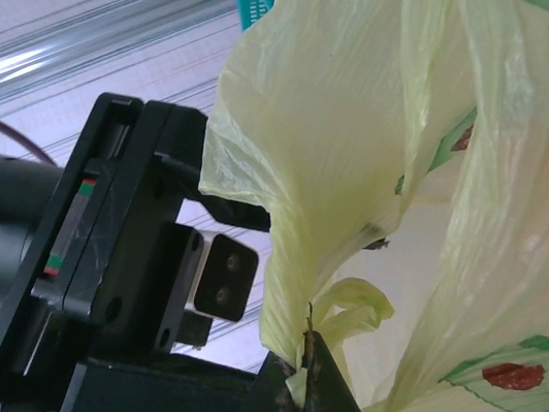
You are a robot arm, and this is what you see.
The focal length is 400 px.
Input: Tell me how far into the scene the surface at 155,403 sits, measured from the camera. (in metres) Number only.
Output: 0.114
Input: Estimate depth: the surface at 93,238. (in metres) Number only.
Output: 0.119
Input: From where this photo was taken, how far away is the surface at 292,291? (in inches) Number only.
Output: 2.6
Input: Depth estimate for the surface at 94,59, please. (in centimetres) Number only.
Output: 75.5
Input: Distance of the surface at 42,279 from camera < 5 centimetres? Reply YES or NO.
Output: NO.
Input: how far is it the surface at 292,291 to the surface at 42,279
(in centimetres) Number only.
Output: 8.6
